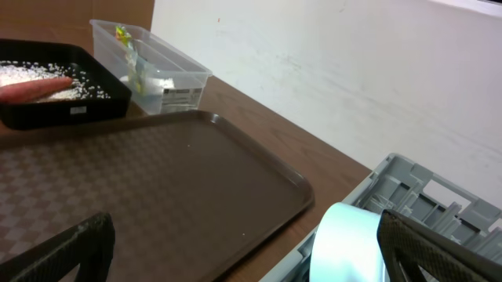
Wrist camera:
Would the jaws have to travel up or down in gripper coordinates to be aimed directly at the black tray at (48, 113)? It's down.
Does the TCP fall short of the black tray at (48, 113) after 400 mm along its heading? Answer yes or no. no
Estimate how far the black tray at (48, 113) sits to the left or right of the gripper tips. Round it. Estimate: 29 cm to the left.
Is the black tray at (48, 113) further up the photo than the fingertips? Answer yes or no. Yes.
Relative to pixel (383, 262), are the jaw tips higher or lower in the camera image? In the camera image, the jaw tips appear higher than pixel (383, 262).
